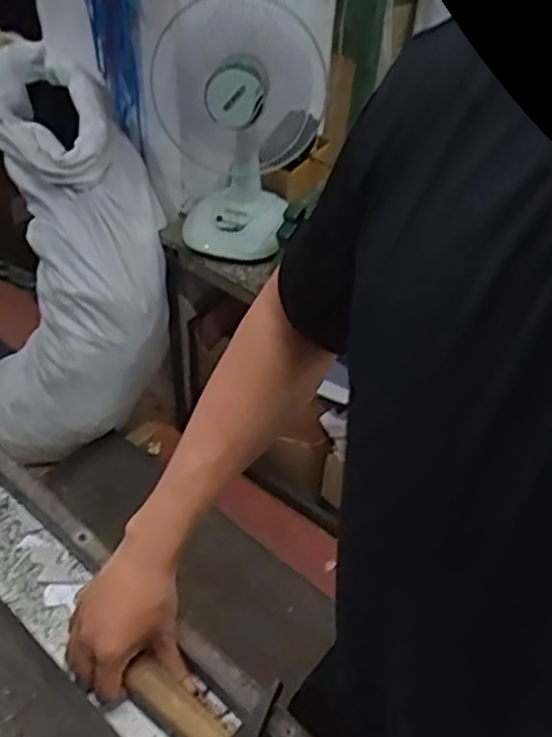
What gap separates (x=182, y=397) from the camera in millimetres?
2026

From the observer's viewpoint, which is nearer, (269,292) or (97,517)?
(269,292)

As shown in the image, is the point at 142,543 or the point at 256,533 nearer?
the point at 142,543

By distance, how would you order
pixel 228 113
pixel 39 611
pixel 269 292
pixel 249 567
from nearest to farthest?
pixel 269 292 < pixel 39 611 < pixel 228 113 < pixel 249 567

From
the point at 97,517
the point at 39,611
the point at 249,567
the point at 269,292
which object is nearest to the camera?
the point at 269,292

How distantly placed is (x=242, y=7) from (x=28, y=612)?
1.345 m

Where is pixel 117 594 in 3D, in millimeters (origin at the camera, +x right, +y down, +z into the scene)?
(-130, 186, 574)

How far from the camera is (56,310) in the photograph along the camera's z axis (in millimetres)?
1661

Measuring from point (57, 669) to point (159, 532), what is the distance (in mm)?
151

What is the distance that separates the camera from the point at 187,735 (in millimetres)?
557

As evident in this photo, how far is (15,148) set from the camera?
1515 millimetres

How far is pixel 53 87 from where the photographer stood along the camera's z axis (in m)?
1.703

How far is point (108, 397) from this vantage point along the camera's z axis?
1.672 metres

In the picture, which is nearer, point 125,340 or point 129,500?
point 125,340

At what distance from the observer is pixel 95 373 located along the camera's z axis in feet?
5.397

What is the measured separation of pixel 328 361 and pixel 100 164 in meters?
1.179

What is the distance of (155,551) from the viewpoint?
0.574 metres

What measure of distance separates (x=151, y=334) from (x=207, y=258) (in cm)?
24.2

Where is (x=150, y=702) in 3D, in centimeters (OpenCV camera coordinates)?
(-10.4, 27.8, 57.8)

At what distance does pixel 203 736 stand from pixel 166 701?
0.135ft

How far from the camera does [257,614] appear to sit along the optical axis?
4.952ft

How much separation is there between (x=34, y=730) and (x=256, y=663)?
3.304 feet

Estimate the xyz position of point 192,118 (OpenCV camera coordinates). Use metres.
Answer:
(-0.173, -0.520, 1.478)
